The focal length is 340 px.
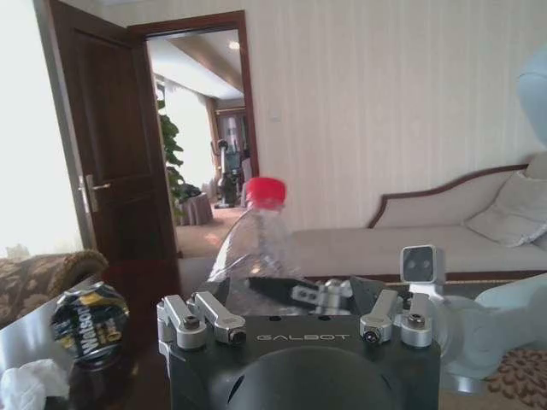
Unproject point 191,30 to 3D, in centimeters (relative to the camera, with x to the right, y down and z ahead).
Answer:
(-60.3, -128.6, 241.7)

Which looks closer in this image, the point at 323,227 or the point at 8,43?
the point at 8,43

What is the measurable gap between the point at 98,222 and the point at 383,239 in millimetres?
1812

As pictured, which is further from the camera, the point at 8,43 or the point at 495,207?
the point at 495,207

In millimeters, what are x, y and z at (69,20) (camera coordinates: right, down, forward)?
(-1170, -1064, 1895)

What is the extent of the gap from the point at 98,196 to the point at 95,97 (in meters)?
0.610

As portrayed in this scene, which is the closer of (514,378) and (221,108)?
(514,378)

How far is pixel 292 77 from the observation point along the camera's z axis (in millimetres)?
2393

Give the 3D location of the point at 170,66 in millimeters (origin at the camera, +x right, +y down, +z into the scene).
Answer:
(-940, -1273, 3004)

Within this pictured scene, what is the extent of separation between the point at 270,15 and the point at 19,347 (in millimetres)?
2416

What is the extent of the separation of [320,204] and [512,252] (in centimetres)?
123.1

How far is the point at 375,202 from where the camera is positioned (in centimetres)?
247.0

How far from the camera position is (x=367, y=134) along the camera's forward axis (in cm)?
238.6

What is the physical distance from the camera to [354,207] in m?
2.506

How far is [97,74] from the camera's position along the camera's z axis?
2.082 m

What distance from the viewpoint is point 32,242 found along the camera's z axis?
7.032 feet

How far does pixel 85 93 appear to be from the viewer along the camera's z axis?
200.0 centimetres

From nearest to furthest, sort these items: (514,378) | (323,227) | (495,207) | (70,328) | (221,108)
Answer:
(70,328)
(514,378)
(495,207)
(323,227)
(221,108)

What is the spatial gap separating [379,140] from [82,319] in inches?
88.80

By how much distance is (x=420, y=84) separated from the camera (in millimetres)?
2262

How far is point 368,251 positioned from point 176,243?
1651 millimetres

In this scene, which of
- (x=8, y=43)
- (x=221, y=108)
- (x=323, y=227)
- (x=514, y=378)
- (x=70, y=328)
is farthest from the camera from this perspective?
(x=221, y=108)

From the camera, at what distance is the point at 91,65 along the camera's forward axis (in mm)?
2040
